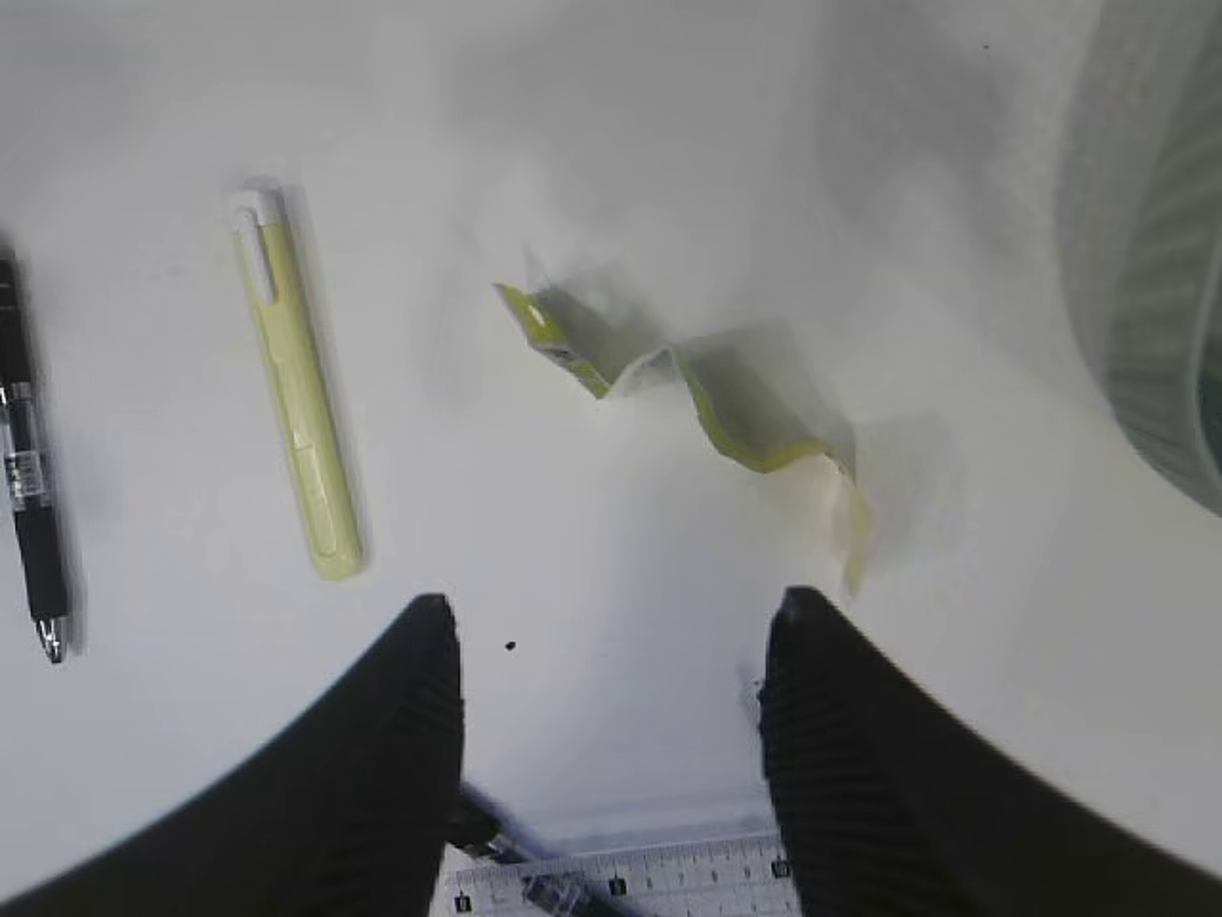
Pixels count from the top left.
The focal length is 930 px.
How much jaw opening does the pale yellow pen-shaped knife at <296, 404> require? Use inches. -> The pale yellow pen-shaped knife at <296, 404>: about 0.7 in.
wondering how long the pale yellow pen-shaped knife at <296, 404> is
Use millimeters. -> Somewhere around 131 mm.
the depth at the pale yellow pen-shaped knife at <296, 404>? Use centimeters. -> Roughly 30.8 cm.
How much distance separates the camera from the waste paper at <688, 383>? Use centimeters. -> Around 28.1 cm.
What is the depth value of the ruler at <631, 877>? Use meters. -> About 0.288 m from the camera.
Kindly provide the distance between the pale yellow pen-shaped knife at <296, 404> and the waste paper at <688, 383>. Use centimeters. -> About 13.0 cm apart.
